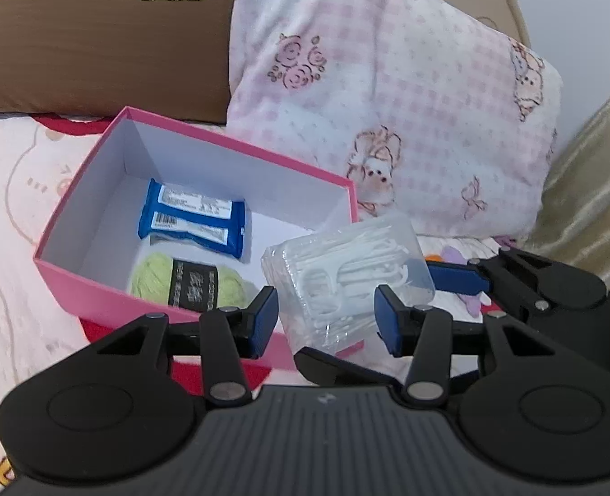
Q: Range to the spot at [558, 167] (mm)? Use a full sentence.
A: The camera sees the spot at [558, 167] at a depth of 780 millimeters.
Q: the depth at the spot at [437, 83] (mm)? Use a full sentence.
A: The camera sees the spot at [437, 83] at a depth of 423 millimeters.
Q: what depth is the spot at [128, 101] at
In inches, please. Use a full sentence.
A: The z-distance from the camera to the spot at [128, 101] is 15.5 inches.
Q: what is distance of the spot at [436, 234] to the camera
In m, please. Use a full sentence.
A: The spot at [436, 234] sits 0.559 meters from the camera.
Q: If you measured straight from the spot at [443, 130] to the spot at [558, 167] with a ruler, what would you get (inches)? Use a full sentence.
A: As the crow flies, the spot at [443, 130] to the spot at [558, 167] is 25.1 inches.
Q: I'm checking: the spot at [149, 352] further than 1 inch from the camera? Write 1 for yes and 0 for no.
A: 1
